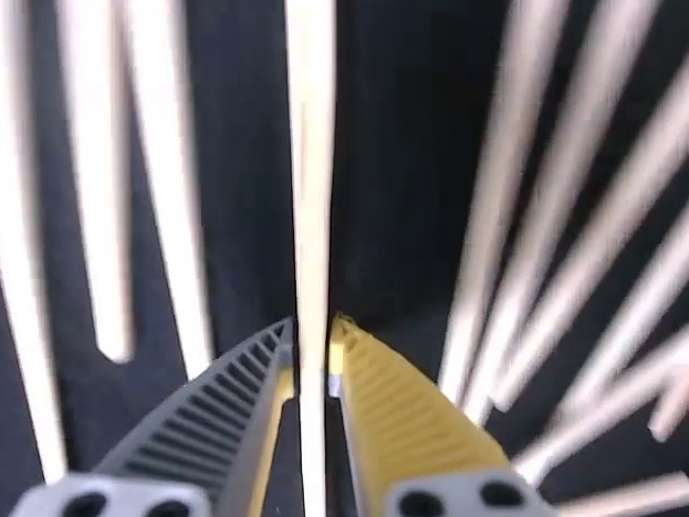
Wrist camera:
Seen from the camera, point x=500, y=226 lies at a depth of 0.128 m.
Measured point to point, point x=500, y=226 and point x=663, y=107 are 0.043 m apart.
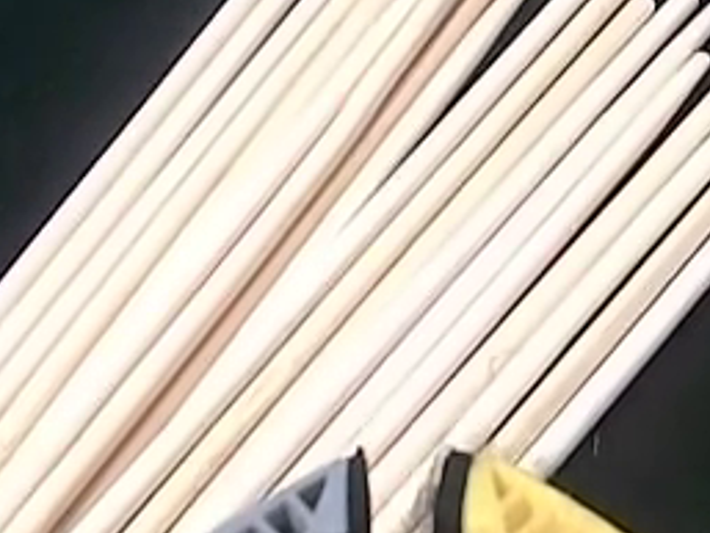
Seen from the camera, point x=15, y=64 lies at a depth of 0.271 m.
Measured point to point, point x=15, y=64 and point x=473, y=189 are 0.103 m apart.
